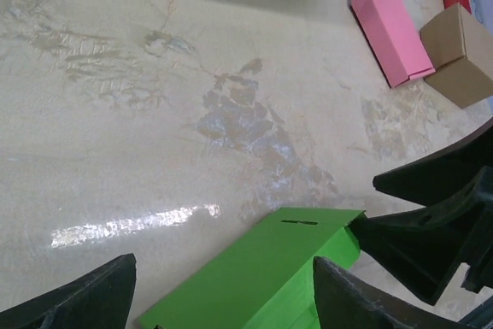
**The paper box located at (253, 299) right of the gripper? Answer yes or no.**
yes

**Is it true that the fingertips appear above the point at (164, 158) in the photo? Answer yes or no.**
No.

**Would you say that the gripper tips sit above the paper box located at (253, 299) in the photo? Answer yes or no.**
Yes.

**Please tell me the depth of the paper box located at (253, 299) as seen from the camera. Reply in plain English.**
Approximately 186 millimeters.

